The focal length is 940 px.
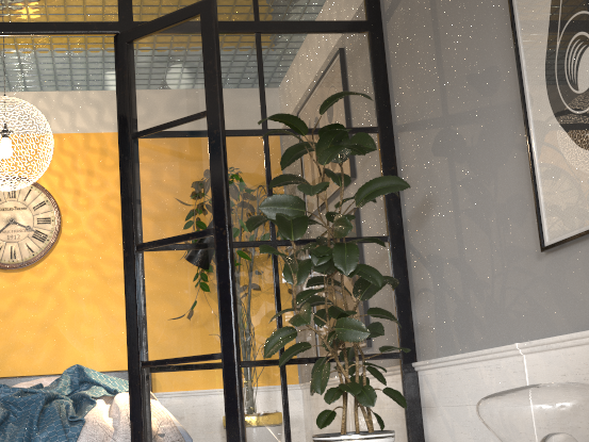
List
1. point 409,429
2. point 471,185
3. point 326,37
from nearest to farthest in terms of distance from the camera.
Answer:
point 471,185
point 409,429
point 326,37

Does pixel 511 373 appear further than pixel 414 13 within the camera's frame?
No

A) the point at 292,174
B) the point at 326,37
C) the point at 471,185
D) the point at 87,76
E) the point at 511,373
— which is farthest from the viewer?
the point at 87,76

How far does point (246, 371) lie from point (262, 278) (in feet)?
1.49

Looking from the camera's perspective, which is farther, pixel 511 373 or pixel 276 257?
pixel 276 257

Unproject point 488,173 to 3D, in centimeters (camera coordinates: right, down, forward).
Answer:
(76, -19, 378)

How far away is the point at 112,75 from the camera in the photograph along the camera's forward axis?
7052 mm

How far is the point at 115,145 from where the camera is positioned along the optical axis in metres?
7.29

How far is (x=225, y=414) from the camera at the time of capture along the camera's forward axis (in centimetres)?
404

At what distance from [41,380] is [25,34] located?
8.27 feet

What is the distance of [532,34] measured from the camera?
333 centimetres

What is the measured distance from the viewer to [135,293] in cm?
441

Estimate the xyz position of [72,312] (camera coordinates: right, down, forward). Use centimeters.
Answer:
(-166, 69, 696)

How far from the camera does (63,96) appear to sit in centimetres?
729

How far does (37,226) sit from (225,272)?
10.9ft

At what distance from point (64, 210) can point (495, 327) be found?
4.23 meters

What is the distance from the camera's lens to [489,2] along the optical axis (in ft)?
12.2

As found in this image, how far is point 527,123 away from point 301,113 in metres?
1.65

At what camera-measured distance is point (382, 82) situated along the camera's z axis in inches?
194

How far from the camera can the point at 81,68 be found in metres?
6.88

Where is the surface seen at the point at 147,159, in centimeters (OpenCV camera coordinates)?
(-71, -30, 449)

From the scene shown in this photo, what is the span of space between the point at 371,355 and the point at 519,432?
1.99 m

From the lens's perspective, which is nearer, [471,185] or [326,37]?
[471,185]
